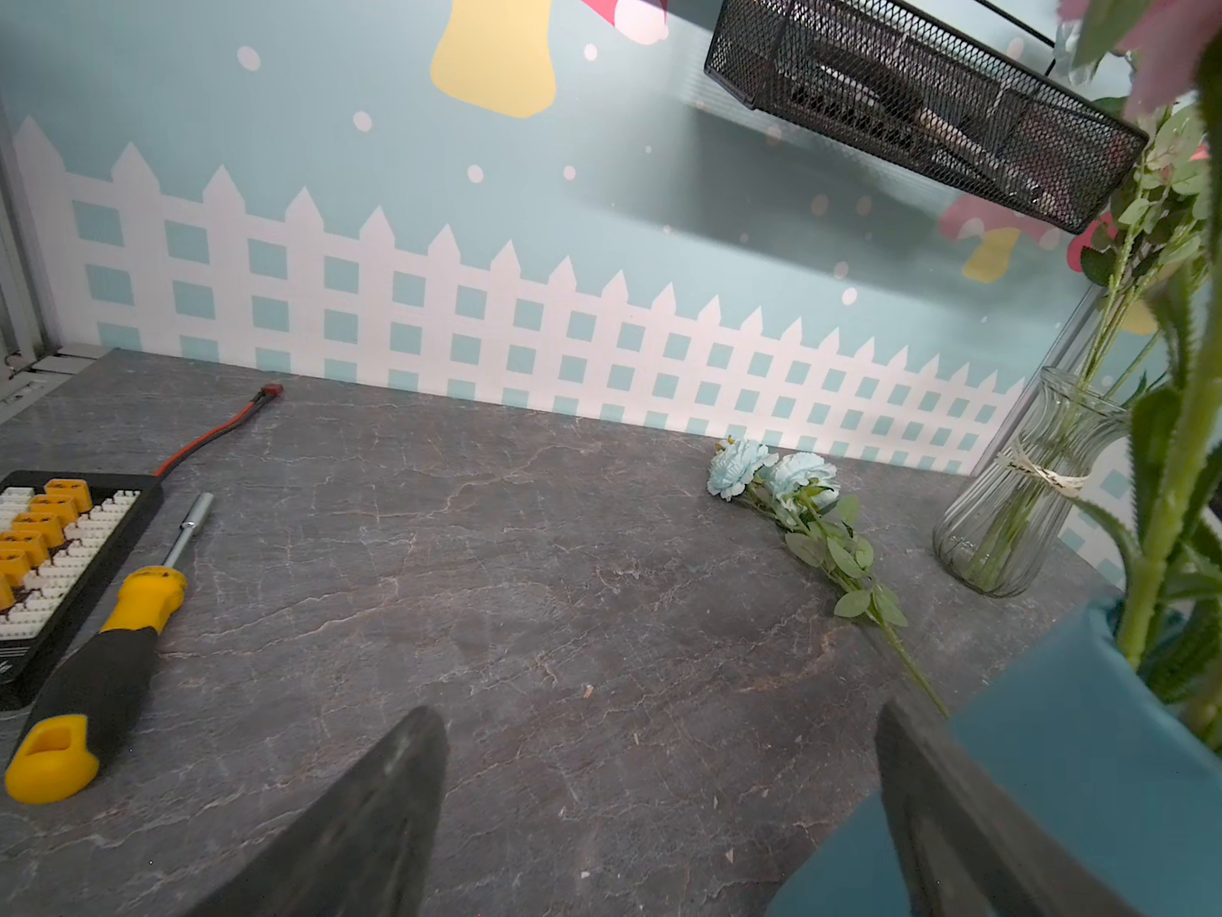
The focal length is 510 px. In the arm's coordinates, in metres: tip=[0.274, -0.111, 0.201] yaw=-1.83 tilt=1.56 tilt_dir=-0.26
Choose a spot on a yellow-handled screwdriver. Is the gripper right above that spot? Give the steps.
Yellow-handled screwdriver: pixel (108, 661)
Spot straight below the gripper: below the image
Error right in the image ≈ -0.212 m
Error up in the image ≈ 0.101 m
Image right, in the arm's axes = (cos(yaw), sin(yaw)) = (cos(-1.83), sin(-1.83)) = (-0.256, -0.967)
Image up, in the arm's axes = (-sin(yaw), cos(yaw)) = (0.967, -0.256)
Move = error right * image right + error up * image up = -0.212 * (-0.256, -0.967) + 0.101 * (0.967, -0.256) = (0.152, 0.179) m
Goal = tip + move = (0.274, -0.111) + (0.152, 0.179) = (0.426, 0.068) m
Distance to move = sqrt(0.152^2 + 0.179^2) = 0.235 m
Lined up (within 0.02 m)? 0.235 >= 0.02, so no
